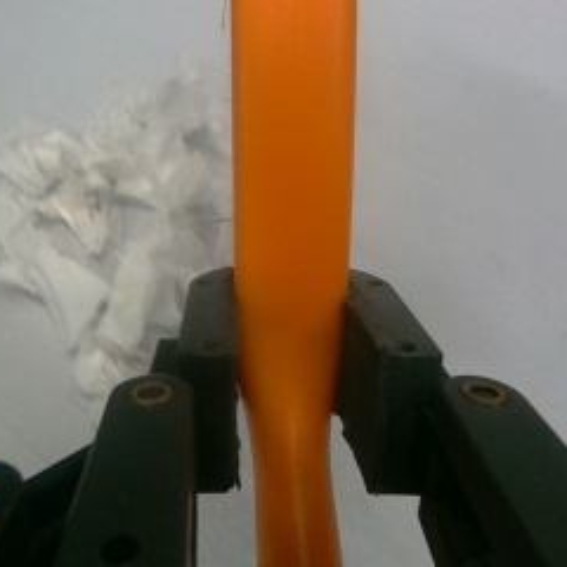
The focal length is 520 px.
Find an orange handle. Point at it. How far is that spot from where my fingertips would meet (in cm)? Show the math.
Where the fingertips would meet: at (280, 312), depth ≈ 11.2 cm
Orange handle: at (294, 34), depth ≈ 8.2 cm
Ahead = object depth - fingertip depth = 8.2 - 11.2 = -3.0 cm
Right of the fingertips ≈ 0.0 cm
Down from the fingertips ≈ -4.7 cm
Straight-line distance = √(ahead² + right² + down²) = √((-3.0)² + 0.0² + (-4.7)²) = 5.6 cm
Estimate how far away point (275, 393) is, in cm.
9.3
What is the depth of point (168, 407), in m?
0.069
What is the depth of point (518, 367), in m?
0.199
